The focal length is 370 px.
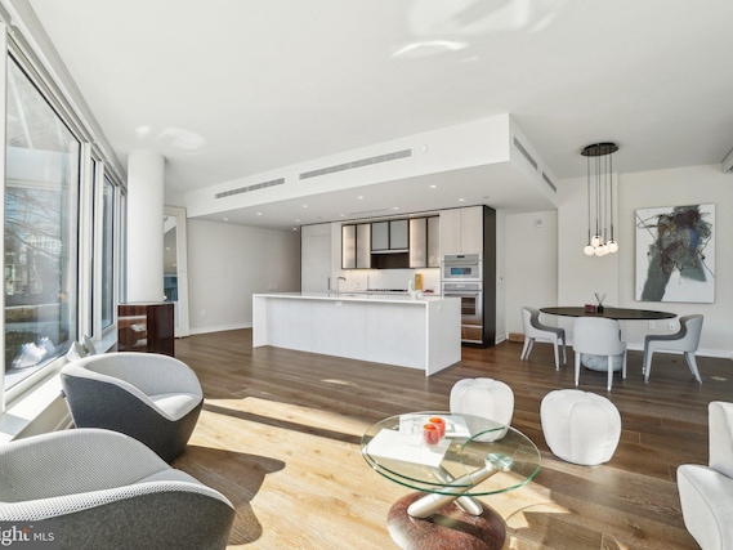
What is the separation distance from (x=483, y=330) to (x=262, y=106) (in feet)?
16.0

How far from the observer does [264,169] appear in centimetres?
630

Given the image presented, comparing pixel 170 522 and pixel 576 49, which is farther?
pixel 576 49

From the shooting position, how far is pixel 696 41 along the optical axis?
2707 millimetres

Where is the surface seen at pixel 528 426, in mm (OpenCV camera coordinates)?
(1328, 1238, 2974)

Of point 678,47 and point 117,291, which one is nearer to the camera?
point 678,47

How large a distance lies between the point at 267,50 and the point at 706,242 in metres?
6.69

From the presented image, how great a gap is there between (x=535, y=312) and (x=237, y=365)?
14.0 feet

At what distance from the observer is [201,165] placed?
6030 mm

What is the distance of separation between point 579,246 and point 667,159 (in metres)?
1.80

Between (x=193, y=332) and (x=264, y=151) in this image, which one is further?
(x=193, y=332)

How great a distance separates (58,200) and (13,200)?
1106 millimetres

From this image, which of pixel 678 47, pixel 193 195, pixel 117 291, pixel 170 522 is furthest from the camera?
pixel 193 195

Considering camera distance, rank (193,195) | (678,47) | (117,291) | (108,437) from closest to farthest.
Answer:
(108,437) → (678,47) → (117,291) → (193,195)

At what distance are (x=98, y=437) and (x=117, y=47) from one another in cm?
302

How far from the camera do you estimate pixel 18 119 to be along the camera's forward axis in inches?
108

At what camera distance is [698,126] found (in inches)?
165

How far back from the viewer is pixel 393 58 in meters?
3.04

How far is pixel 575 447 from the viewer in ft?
7.82

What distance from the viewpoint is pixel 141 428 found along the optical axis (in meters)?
2.25

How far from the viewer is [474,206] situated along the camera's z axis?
659cm

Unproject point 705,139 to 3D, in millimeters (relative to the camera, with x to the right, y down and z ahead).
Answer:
(4330, -1728, 4554)

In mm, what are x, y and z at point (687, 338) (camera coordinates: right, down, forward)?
(3722, 730, 4144)
